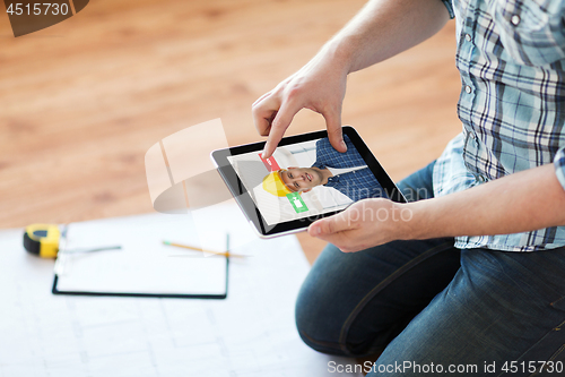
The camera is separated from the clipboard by 1.48 m.
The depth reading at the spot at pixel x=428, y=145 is 1.86 m.
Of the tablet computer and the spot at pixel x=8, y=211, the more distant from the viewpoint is the spot at pixel x=8, y=211.
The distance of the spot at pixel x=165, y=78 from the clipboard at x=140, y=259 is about 0.64 m.
